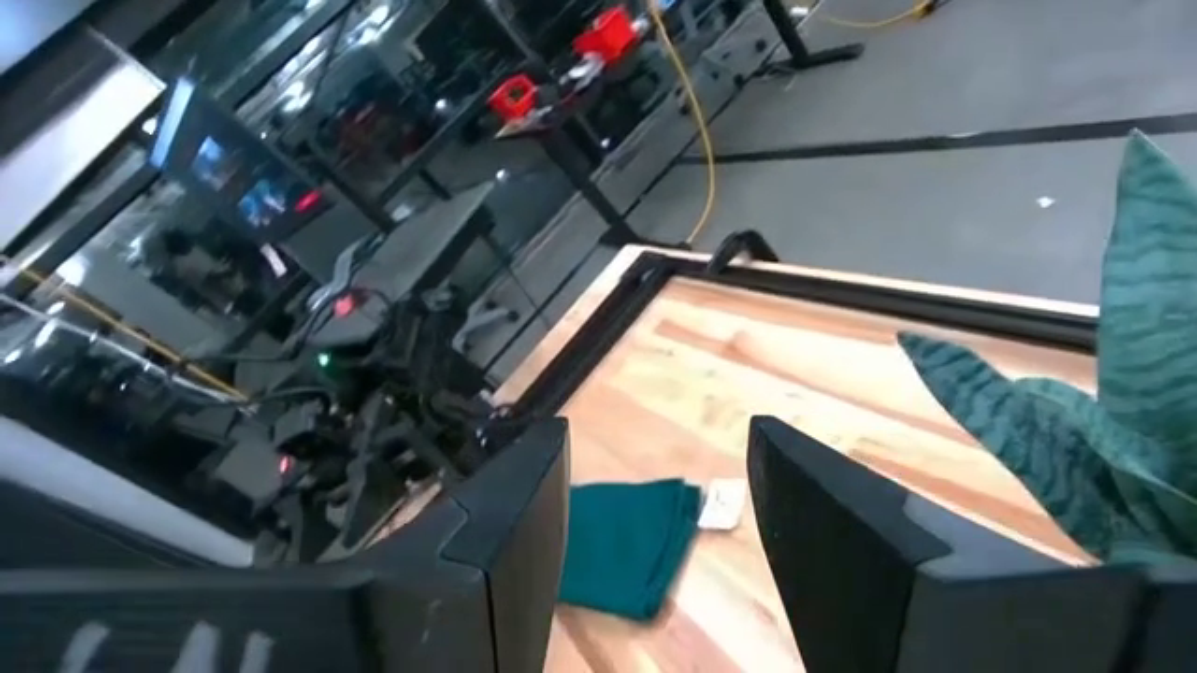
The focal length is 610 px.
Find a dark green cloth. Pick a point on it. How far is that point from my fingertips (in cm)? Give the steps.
Where the fingertips would meet: at (669, 439), depth ≈ 10.9 cm
Dark green cloth: at (633, 520), depth ≈ 57.6 cm
Forward = object depth - fingertip depth = 57.6 - 10.9 = 46.7 cm
Right of the fingertips ≈ 1.1 cm
Down from the fingertips ≈ 15.6 cm
Distance = √(forward² + right² + down²) = √(46.7² + 1.1² + 15.6²) = 49.2 cm
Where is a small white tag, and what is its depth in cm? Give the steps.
Location: (730, 488)
Edges: (717, 528), (729, 479)
Size in pixels = √((729 - 717)² + (528 - 479)²) = 50 px
Actual size ≈ 4.6 cm
Distance from the camera = focal length · actual size / size in pixels = 610 · 4.6 / 50 = 56.1 cm
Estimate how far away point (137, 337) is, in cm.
323.2
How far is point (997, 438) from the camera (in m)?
0.244
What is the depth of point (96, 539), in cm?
279.3
